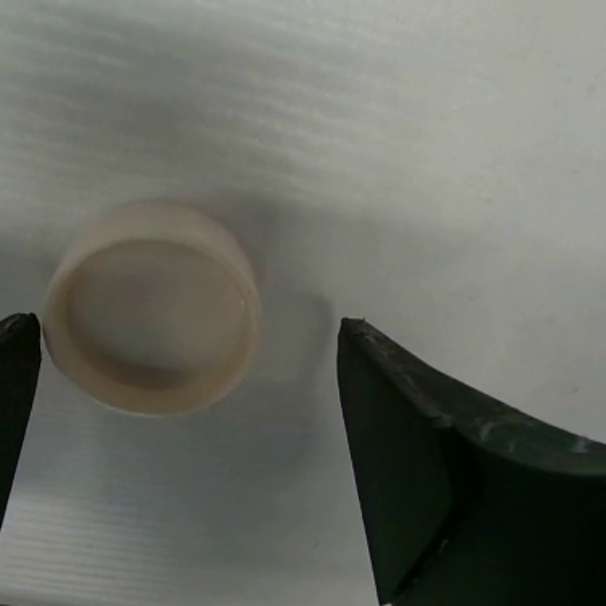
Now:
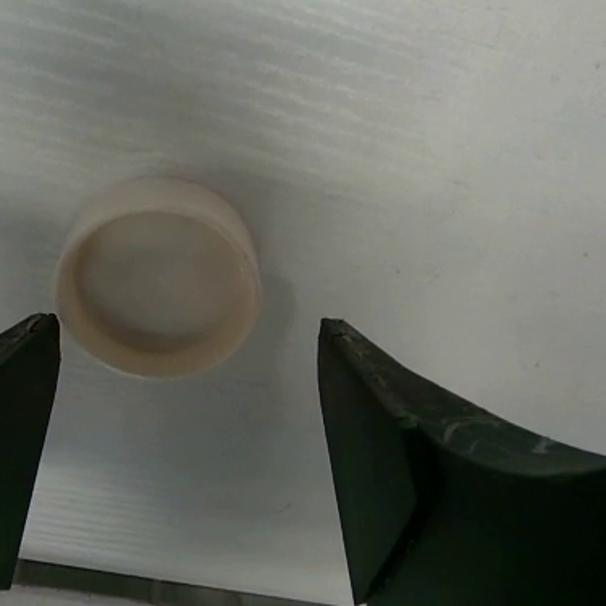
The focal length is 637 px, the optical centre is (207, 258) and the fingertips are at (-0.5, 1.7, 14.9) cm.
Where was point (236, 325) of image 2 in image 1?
[236, 360]
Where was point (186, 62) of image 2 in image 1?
[200, 82]
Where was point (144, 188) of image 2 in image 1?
[142, 214]
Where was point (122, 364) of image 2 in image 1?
[112, 399]
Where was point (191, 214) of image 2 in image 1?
[190, 241]
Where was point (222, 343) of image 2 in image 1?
[219, 379]
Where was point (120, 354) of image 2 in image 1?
[110, 389]
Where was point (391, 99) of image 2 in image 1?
[417, 116]
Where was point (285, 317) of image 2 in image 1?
[291, 351]
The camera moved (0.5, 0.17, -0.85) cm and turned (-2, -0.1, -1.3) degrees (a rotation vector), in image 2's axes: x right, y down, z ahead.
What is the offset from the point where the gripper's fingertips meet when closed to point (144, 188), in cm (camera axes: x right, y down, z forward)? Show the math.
Match in image 1: (142, 214)
Lens distortion: small
Without the rotation = (142, 214) rotated by (2, 0.1, 1.3) degrees = (144, 190)
Parallax in y = 190 - 188 = 2 px, too small to triangulate
Depth by eye ≈ 15.3 cm
Right of the camera = (x - centre x) · depth / focal length = (144 - 207) · 15.3 / 637 = -1.5 cm
Down from the camera = (y - centre y) · depth / focal length = (188 - 258) · 15.3 / 637 = -1.7 cm
From the fingertips = (right, down, depth) - fingertips = (-1.5, -1.7, 15.3) - (-0.5, 1.7, 14.9) = (-1.0, -3.4, 0.4) cm
Between the fingers? no
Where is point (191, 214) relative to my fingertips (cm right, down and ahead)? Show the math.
Match in image 1: (190, 241)
Lens distortion: small
Without the rotation = (190, 241) rotated by (2, 0.1, 1.3) degrees = (192, 218)
Parallax in y = 218 - 214 = 4 px, too small to triangulate
Depth by eye ≈ 15.1 cm
Right of the camera = (x - centre x) · depth / focal length = (191 - 207) · 15.1 / 637 = -0.4 cm
Down from the camera = (y - centre y) · depth / focal length = (214 - 258) · 15.1 / 637 = -1.0 cm
From the fingertips = (right, down, depth) - fingertips = (-0.4, -1.0, 15.1) - (-0.5, 1.7, 14.9) = (0.1, -2.7, 0.2) cm
Between the fingers? no
